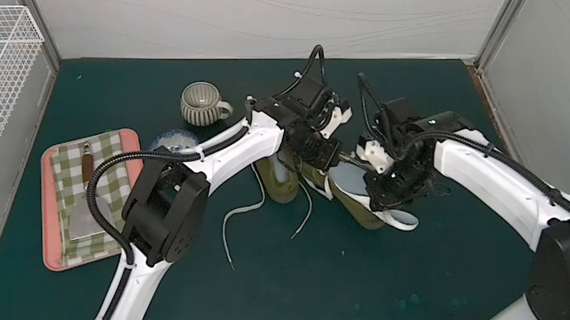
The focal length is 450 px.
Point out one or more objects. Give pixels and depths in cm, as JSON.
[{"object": "pink plastic tray", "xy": [129, 141], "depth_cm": 106.3}, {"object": "wooden handled utensil", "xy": [87, 164], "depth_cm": 100.7}, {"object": "striped ceramic mug", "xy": [201, 103], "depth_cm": 114.2}, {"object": "blue floral ceramic bowl", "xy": [171, 139], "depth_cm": 103.1}]
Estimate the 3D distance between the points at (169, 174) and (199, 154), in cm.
5.3
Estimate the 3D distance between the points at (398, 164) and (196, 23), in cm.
66.3
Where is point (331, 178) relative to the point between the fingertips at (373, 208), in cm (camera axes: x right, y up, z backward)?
-7.3, 4.9, -4.9
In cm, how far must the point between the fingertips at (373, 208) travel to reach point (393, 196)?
10.5
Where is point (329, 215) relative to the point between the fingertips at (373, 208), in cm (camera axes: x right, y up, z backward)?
-7.3, -3.3, -7.5
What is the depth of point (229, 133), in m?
0.64
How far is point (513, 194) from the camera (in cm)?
51.3
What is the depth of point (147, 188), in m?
0.58
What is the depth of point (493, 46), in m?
1.20
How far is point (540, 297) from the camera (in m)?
0.48
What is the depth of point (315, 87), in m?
0.78
